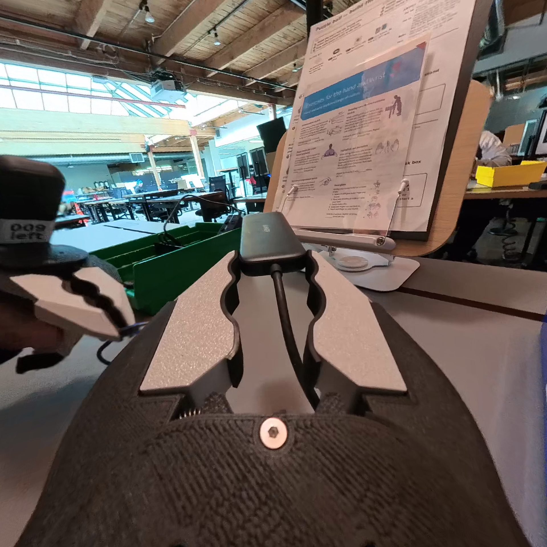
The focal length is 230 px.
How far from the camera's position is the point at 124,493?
1.63 inches

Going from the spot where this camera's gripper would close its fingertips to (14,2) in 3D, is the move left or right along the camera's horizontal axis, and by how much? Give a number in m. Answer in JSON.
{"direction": "left", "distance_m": 3.485}

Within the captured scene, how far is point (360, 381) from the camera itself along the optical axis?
6.4 centimetres

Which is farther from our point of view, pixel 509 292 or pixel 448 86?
pixel 509 292

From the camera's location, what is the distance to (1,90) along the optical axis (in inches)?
166.05

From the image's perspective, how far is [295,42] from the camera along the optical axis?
497.2 centimetres

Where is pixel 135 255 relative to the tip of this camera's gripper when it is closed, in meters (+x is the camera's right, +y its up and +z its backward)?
(-0.328, 0.029, -0.393)

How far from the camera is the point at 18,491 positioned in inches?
7.22

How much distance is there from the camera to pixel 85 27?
3449 mm

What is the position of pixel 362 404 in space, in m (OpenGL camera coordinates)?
(0.024, -0.036, -0.062)

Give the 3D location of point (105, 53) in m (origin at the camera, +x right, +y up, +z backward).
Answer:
(-2.986, 3.909, -4.087)

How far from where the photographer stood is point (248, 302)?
41.4 centimetres

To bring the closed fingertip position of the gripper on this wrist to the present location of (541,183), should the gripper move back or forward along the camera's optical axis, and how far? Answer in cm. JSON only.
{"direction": "forward", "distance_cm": 94.5}

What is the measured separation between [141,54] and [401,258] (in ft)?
21.17

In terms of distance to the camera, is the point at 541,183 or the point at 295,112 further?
the point at 541,183

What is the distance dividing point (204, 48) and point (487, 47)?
5848mm

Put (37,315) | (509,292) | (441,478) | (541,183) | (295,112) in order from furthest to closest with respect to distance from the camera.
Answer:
1. (541,183)
2. (295,112)
3. (509,292)
4. (37,315)
5. (441,478)

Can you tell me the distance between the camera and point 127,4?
11.154 feet

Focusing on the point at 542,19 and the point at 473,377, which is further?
the point at 542,19

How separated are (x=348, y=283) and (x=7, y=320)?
0.28 meters

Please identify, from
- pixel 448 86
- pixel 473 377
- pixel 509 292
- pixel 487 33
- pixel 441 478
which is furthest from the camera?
pixel 487 33

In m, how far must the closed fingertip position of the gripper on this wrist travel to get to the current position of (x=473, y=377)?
0.24

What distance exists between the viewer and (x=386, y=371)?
0.219 ft

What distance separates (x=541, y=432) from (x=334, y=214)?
1.044 feet

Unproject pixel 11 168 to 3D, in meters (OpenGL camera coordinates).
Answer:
(-0.207, 0.083, -0.181)

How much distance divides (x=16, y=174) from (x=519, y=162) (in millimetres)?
3238

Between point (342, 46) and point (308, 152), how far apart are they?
7.97 inches
